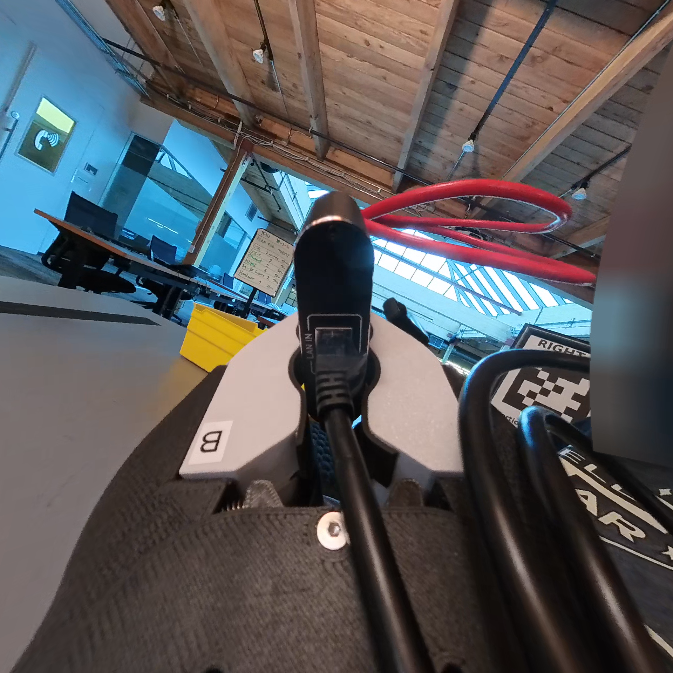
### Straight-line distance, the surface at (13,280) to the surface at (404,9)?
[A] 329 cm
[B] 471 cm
[A]

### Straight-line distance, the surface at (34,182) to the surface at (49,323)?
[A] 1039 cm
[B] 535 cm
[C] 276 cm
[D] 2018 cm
[B]

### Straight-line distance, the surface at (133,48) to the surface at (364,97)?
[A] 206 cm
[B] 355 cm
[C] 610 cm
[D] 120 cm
[B]

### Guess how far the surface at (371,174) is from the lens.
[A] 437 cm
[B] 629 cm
[A]

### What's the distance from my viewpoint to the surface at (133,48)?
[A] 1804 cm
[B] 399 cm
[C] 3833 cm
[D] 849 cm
[B]

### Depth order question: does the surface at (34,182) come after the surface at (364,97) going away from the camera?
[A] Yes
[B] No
[A]

